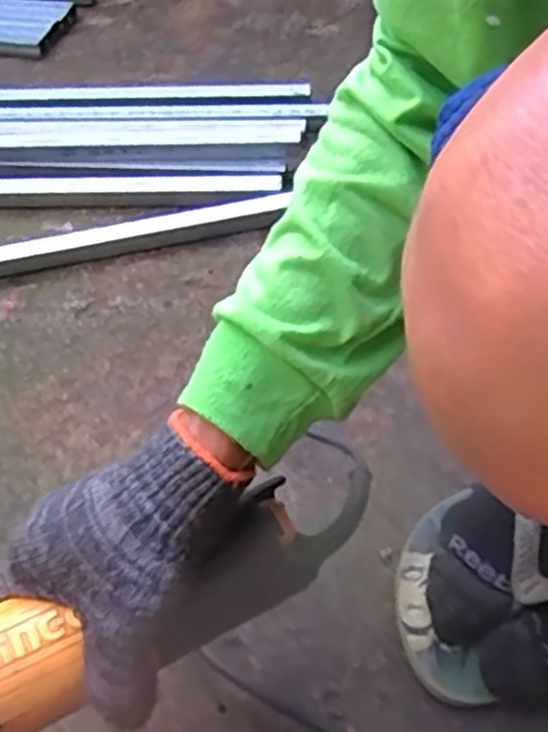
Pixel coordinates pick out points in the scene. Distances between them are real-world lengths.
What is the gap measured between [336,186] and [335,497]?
0.247m

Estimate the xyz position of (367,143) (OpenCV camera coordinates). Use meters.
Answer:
(0.044, -0.107, 0.358)

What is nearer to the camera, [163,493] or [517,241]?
[517,241]

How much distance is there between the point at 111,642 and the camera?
0.331 meters

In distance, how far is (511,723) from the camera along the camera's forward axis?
459 mm

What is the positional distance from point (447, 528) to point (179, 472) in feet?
0.726

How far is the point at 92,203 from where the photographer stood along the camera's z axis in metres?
0.713

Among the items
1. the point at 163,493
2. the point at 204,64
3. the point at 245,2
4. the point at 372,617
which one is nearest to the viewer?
the point at 163,493

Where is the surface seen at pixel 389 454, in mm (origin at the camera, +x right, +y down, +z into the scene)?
(79, 58, 560)

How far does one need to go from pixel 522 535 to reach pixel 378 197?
0.759 feet

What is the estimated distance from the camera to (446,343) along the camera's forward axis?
16.4 cm

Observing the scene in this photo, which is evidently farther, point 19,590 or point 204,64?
point 204,64

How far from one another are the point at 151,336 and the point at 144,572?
31.4 centimetres

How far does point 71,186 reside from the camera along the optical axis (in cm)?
71.3

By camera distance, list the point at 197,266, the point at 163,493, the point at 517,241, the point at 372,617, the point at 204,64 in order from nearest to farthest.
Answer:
the point at 517,241 < the point at 163,493 < the point at 372,617 < the point at 197,266 < the point at 204,64

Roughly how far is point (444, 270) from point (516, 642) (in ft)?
1.161

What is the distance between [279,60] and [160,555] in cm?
67.5

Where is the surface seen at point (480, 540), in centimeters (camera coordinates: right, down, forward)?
(12.0, 10.0, 48.6)

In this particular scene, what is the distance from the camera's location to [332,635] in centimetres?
48.8

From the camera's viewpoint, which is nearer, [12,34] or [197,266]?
[197,266]

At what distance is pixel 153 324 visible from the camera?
2.067ft

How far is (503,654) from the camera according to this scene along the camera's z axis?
1.502 ft

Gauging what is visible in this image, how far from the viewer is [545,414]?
0.151 metres
